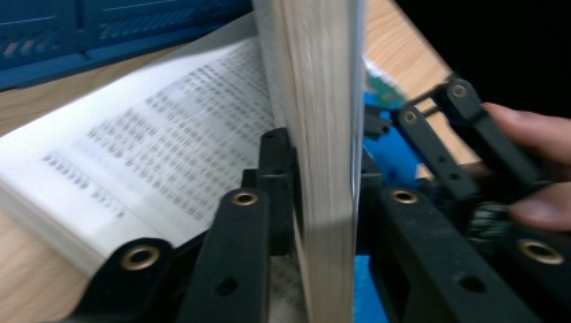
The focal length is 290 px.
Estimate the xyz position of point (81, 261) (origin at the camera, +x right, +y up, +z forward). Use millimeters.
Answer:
(-91, -45, 130)

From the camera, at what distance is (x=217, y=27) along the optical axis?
226 mm

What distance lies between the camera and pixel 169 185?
16.0 centimetres

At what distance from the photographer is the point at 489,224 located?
12.7cm

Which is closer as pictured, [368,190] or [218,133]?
[368,190]

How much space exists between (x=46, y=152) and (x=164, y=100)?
0.067 m

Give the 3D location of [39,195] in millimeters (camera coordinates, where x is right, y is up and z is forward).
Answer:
(-110, -16, 130)

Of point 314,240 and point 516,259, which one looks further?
point 314,240

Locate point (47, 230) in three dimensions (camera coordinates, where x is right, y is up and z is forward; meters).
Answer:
(-0.105, -0.031, 0.128)

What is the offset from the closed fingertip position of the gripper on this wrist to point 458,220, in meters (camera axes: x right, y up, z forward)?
(0.065, -0.019, 0.013)

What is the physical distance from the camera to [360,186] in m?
0.082

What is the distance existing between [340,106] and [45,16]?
0.145 meters

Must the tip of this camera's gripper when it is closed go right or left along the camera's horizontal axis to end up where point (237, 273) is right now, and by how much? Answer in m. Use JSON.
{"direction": "left", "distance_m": 0.019}

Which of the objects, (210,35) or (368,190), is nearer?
(368,190)

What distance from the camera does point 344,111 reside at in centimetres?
7.3

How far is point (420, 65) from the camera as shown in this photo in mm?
407

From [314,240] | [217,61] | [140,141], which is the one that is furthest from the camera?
[217,61]

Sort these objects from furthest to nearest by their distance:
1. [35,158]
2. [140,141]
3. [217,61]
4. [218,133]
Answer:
1. [217,61]
2. [218,133]
3. [140,141]
4. [35,158]

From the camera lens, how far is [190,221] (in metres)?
0.158

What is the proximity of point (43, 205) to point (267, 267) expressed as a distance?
12.8cm

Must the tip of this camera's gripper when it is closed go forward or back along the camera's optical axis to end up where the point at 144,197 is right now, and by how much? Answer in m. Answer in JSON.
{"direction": "forward", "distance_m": 0.039}

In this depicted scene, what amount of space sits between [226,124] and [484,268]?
0.545ft

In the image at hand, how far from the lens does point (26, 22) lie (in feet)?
0.420

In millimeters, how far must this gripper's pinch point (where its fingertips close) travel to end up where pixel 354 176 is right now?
36

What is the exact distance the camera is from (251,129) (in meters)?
0.201

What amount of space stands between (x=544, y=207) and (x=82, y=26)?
9.25 inches

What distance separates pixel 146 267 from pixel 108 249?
9.5 cm
